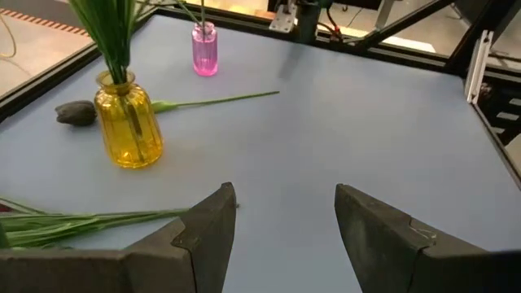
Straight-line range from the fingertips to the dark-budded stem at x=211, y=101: 35.2 centimeters.
